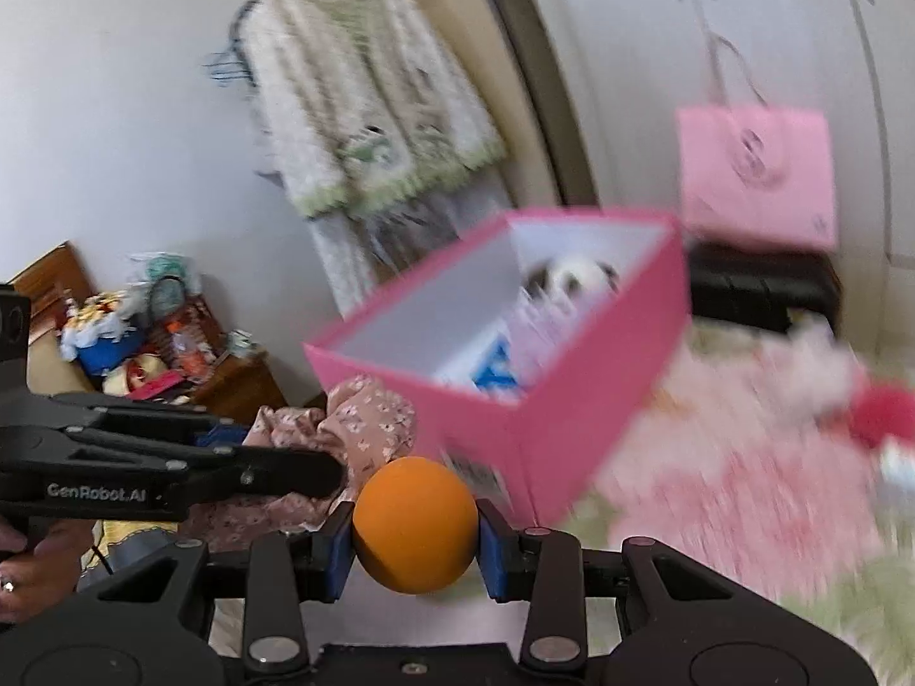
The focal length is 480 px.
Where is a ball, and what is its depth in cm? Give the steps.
Position in the image: (414, 516)
Opposite edges: (415, 457), (415, 594)
Size in pixels = 594 − 457 = 137 px
Real size ≈ 3.6 cm
Distance = focal length × real size ÷ size in pixels = 480 × 3.6 ÷ 137 = 12.6 cm
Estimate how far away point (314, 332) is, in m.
1.357
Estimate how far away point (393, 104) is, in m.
0.776
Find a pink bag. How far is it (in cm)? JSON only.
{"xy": [757, 165], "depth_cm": 48.8}
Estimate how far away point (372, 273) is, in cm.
91.1
